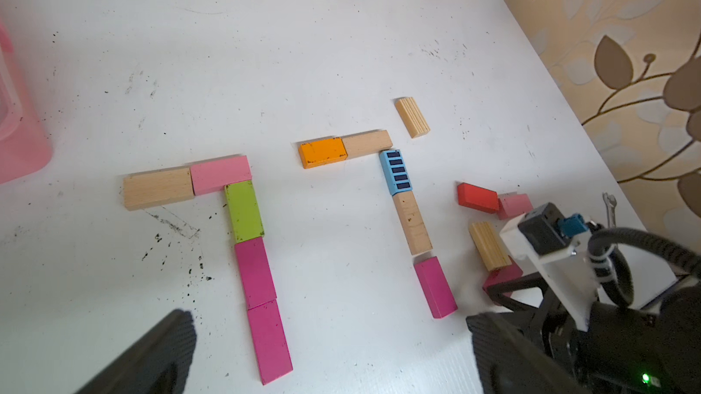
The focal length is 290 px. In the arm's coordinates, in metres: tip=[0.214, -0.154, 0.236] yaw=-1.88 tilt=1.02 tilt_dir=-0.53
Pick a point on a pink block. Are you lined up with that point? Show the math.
Pink block: pixel (263, 316)
Going straight down, the gripper lands at: (258, 331)
Offset right in the picture: about 0.002 m
Offset up in the picture: about 0.012 m
Picture right, in the arm's axes = (cos(yaw), sin(yaw)) = (cos(-1.88), sin(-1.88)) = (-0.304, -0.953)
Picture up, in the arm's axes = (-sin(yaw), cos(yaw)) = (0.953, -0.304)
Move = offset right * picture right + offset up * picture up = 0.002 * (-0.304, -0.953) + 0.012 * (0.953, -0.304) = (0.011, -0.006) m
Target = tip + move = (0.214, -0.154) + (0.011, -0.006) = (0.225, -0.160) m
Length of the move = sqrt(0.011^2 + (-0.006)^2) = 0.013 m
Lined up (within 0.02 m)? 0.013 < 0.02, so yes
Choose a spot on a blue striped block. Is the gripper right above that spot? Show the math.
Blue striped block: pixel (398, 182)
Going straight down, the gripper lands at: (258, 331)
Offset right in the picture: about 0.162 m
Offset up in the picture: about 0.164 m
Picture right, in the arm's axes = (cos(yaw), sin(yaw)) = (cos(-1.88), sin(-1.88)) = (-0.304, -0.953)
Picture up, in the arm's axes = (-sin(yaw), cos(yaw)) = (0.953, -0.304)
Move = offset right * picture right + offset up * picture up = 0.162 * (-0.304, -0.953) + 0.164 * (0.953, -0.304) = (0.107, -0.204) m
Target = tip + move = (0.214, -0.154) + (0.107, -0.204) = (0.321, -0.358) m
Length of the move = sqrt(0.107^2 + (-0.204)^2) = 0.230 m
Lined up (within 0.02 m)? 0.230 >= 0.02, so no
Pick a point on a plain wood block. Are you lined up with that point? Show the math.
Plain wood block: pixel (156, 188)
Going straight down, the gripper lands at: (258, 331)
Offset right in the picture: about -0.116 m
Offset up in the picture: about 0.117 m
Picture right, in the arm's axes = (cos(yaw), sin(yaw)) = (cos(-1.88), sin(-1.88)) = (-0.304, -0.953)
Picture up, in the arm's axes = (-sin(yaw), cos(yaw)) = (0.953, -0.304)
Move = offset right * picture right + offset up * picture up = -0.116 * (-0.304, -0.953) + 0.117 * (0.953, -0.304) = (0.147, 0.075) m
Target = tip + move = (0.214, -0.154) + (0.147, 0.075) = (0.361, -0.079) m
Length of the move = sqrt(0.147^2 + 0.075^2) = 0.165 m
Lined up (within 0.02 m)? 0.165 >= 0.02, so no
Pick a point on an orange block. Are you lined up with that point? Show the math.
Orange block: pixel (321, 152)
Going straight down, the gripper lands at: (258, 331)
Offset right in the picture: about 0.052 m
Offset up in the picture: about 0.186 m
Picture right, in the arm's axes = (cos(yaw), sin(yaw)) = (cos(-1.88), sin(-1.88)) = (-0.304, -0.953)
Picture up, in the arm's axes = (-sin(yaw), cos(yaw)) = (0.953, -0.304)
Move = offset right * picture right + offset up * picture up = 0.052 * (-0.304, -0.953) + 0.186 * (0.953, -0.304) = (0.161, -0.106) m
Target = tip + move = (0.214, -0.154) + (0.161, -0.106) = (0.375, -0.260) m
Length of the move = sqrt(0.161^2 + (-0.106)^2) = 0.193 m
Lined up (within 0.02 m)? 0.193 >= 0.02, so no
